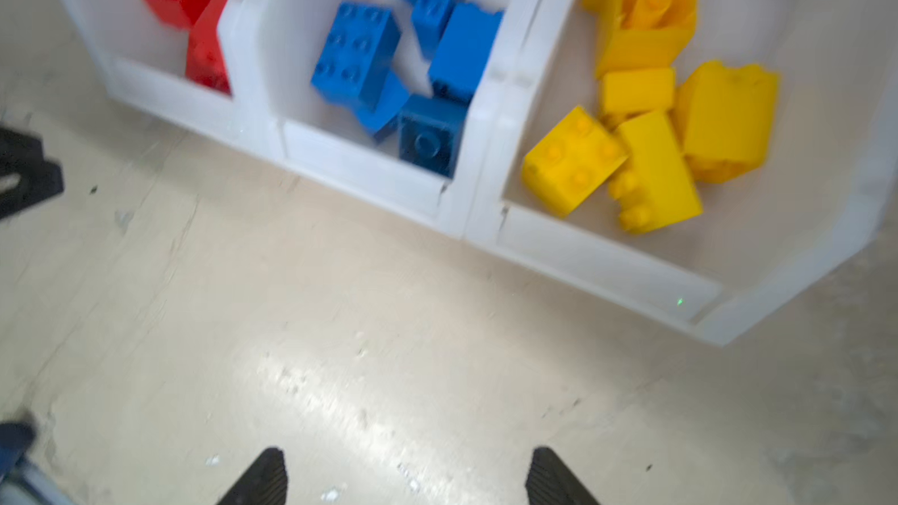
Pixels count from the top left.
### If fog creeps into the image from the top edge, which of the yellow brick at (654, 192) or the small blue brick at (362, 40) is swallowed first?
the small blue brick

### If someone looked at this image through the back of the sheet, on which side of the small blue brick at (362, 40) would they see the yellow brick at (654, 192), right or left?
left

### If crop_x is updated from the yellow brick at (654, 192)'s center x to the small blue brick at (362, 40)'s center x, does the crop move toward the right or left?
left

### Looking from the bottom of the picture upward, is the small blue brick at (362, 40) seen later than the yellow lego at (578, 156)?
yes

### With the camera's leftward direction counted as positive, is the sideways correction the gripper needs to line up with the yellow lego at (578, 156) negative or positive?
negative

